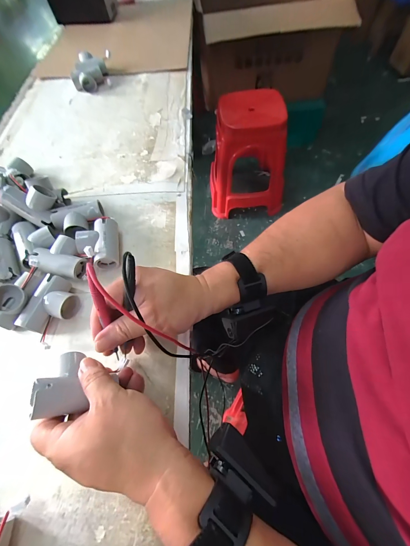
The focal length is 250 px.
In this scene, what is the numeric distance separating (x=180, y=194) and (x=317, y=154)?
56.78 inches

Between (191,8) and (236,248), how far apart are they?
92.7cm

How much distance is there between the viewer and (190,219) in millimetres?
410

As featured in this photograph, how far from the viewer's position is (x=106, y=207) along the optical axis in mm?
429

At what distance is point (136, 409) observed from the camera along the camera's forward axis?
208 millimetres

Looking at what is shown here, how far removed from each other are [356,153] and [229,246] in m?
1.125

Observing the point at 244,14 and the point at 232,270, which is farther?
the point at 244,14

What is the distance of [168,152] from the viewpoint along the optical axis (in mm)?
493

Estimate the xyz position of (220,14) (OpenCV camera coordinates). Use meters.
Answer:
(0.065, -1.063, 1.027)

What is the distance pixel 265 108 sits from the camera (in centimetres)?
102.1

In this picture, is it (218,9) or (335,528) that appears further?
(218,9)

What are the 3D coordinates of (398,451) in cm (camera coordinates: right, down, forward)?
(13.3, 12.3, 17.2)

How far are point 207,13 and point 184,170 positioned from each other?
110.4 cm

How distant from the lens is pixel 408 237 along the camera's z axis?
0.706 feet

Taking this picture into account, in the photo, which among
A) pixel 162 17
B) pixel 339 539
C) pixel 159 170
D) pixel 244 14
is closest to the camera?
pixel 339 539

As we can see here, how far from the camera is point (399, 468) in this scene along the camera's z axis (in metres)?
0.169

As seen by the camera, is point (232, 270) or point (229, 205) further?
point (229, 205)

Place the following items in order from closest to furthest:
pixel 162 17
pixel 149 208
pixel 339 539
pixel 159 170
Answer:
1. pixel 339 539
2. pixel 149 208
3. pixel 159 170
4. pixel 162 17

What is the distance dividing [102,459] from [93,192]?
0.407 m

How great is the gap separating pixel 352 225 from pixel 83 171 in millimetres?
468

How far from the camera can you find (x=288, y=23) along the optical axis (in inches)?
40.89

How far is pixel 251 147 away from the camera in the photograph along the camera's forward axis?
1.036 meters

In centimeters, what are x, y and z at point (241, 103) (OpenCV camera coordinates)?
(15.7, -72.4, 106.9)
